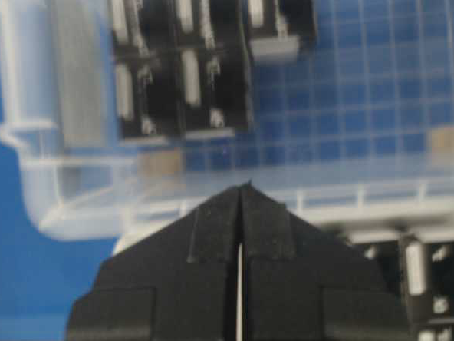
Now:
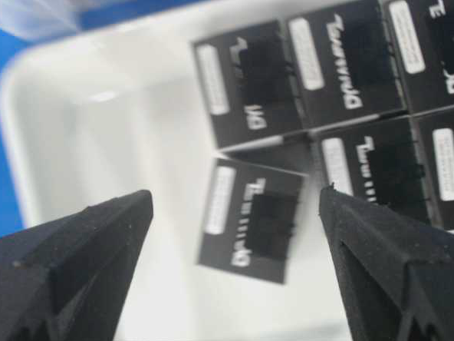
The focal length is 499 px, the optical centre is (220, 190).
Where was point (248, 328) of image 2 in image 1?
out of view
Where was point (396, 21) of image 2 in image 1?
[410, 266]
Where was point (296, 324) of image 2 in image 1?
out of view
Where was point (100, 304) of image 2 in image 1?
on the gripper
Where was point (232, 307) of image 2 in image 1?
out of view
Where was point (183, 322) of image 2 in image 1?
out of view
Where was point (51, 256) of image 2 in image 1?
on the gripper
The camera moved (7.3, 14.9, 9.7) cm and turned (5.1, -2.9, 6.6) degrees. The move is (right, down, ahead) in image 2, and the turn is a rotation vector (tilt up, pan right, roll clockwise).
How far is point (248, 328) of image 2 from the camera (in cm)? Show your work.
Match in image 1: out of view, so can't triangulate
Depth by eye ≈ 30.7 cm
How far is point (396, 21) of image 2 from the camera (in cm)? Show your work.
Match in image 1: (410, 266)
Lens distortion: small
With the camera's turn undone = (410, 266) rotated by (-5.1, 2.9, -6.6) degrees = (453, 289)
Disparity in y = 289 − 21 = 268 px
Pixels from centre = 289 − 190 = 99 px
Depth = (focal length × move down − pixels from centre × move ahead) / disparity = (499 × 14.9 − 99 × 9.7) / 268 = (7435.1 − 960.3) / 268 = 6474.8 / 268 = 24.2 cm
